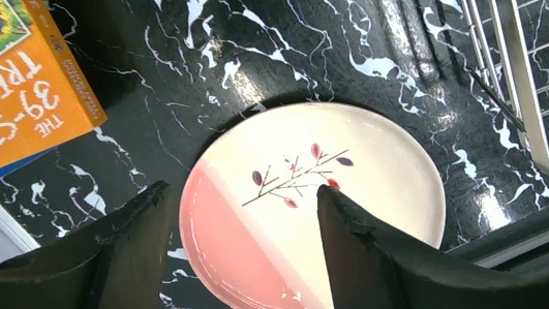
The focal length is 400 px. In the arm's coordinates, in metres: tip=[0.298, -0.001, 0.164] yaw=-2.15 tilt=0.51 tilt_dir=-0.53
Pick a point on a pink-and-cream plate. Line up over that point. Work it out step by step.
Pink-and-cream plate: at (248, 225)
Spot straight below the gripper: (255, 92)
Gap right in the picture: about -0.005 m
Gap up in the picture: about -0.110 m
Picture right, in the arm's axes = (cos(yaw), sin(yaw)) = (cos(-2.15), sin(-2.15)) = (-0.547, -0.837)
Picture up, in the arm's axes = (-sin(yaw), cos(yaw)) = (0.837, -0.547)
Move = gap right * picture right + gap up * picture up = -0.005 * (-0.547, -0.837) + (-0.110) * (0.837, -0.547) = (-0.089, 0.064) m
Goal = tip + move = (0.298, -0.001) + (-0.089, 0.064) = (0.209, 0.063) m
Distance to move = sqrt((-0.089)^2 + 0.064^2) = 0.110 m
Lined up to begin with (within 0.02 m)? 0.110 >= 0.02, so no
